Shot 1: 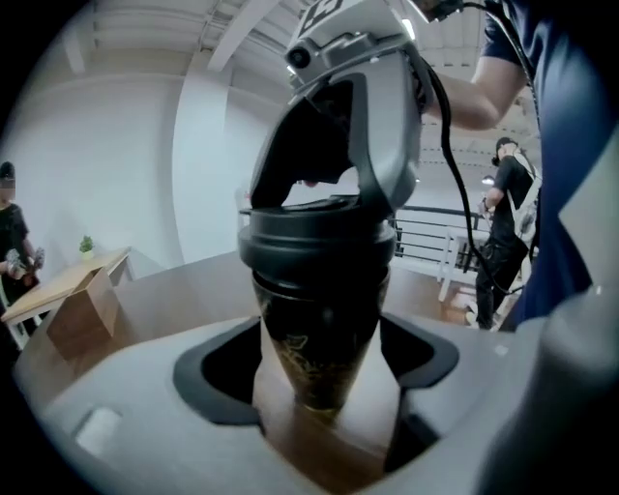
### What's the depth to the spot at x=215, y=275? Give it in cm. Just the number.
41.5

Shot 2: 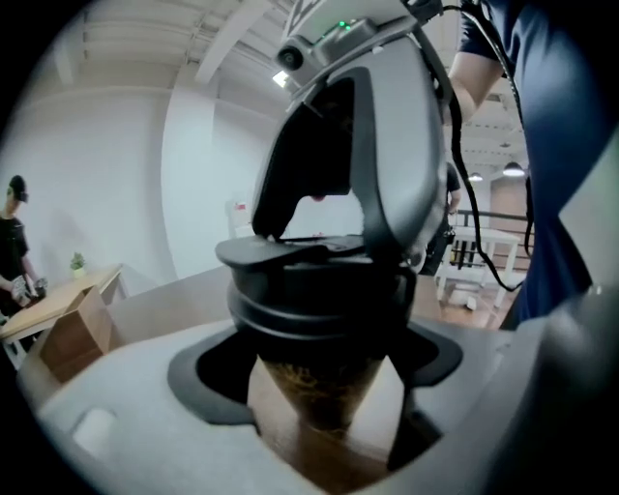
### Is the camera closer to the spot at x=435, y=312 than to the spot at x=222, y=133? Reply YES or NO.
YES.

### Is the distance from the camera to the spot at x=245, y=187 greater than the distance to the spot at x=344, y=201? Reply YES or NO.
NO.

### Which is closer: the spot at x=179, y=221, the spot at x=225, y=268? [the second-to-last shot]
spot at x=225, y=268

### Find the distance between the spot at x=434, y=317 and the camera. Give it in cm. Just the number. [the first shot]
21.4

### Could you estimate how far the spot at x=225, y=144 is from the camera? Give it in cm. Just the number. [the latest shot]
144.9

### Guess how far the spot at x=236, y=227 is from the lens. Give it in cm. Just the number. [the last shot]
159.6

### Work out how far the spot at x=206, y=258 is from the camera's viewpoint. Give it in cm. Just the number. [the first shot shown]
136.2

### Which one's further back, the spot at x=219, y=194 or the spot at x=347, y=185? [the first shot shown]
spot at x=347, y=185

